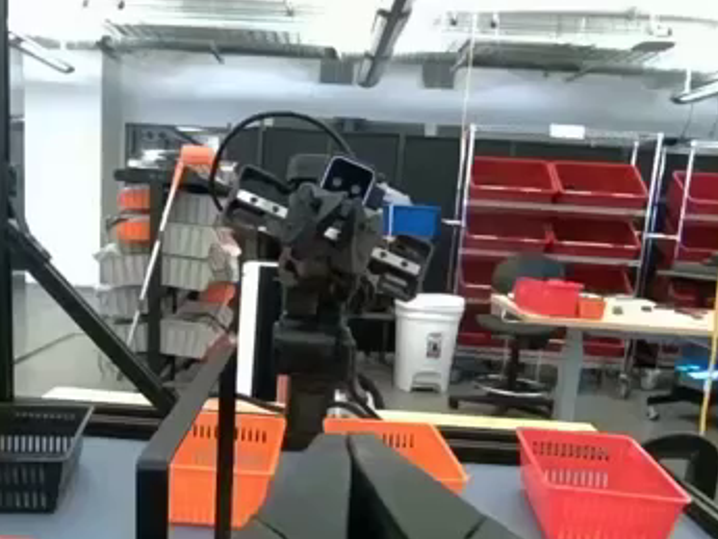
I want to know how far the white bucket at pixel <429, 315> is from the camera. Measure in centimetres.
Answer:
Approximately 413.8 cm.
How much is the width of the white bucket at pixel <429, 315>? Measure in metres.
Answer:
0.357 m wide.
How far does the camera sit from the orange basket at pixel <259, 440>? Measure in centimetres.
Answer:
It's about 67.8 cm away.
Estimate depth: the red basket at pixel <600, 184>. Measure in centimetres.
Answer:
Its depth is about 424.8 cm.
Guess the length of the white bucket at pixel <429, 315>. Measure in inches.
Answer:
around 22.6 in
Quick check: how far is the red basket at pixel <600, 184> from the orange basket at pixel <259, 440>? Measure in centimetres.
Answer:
About 427.0 cm, straight-line.
